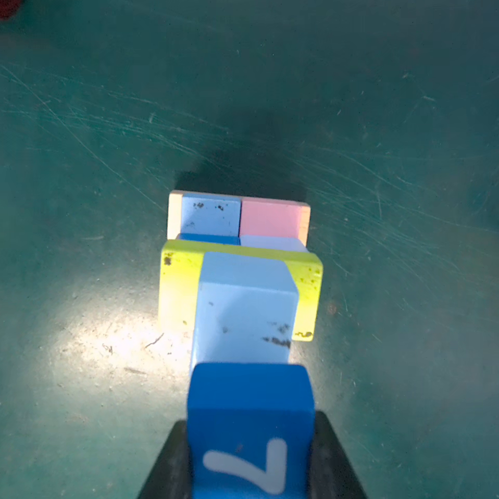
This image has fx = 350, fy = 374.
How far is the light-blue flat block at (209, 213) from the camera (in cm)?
16.9
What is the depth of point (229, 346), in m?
0.10
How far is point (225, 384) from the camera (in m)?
0.09
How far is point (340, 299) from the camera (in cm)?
21.3
